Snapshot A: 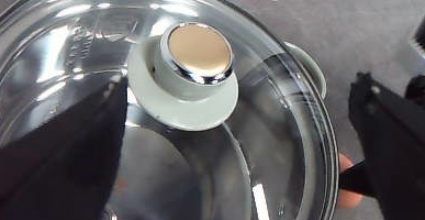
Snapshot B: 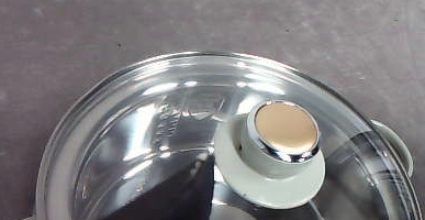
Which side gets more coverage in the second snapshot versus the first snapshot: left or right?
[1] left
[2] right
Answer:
[1] left
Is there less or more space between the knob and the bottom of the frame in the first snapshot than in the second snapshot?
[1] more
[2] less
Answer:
[1] more
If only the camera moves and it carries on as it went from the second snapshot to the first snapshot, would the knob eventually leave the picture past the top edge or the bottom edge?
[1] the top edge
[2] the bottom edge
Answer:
[1] the top edge
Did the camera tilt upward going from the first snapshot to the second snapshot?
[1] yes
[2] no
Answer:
[1] yes
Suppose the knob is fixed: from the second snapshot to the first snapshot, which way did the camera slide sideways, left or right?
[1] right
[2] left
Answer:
[1] right
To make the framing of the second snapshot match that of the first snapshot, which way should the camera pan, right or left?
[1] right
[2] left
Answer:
[1] right
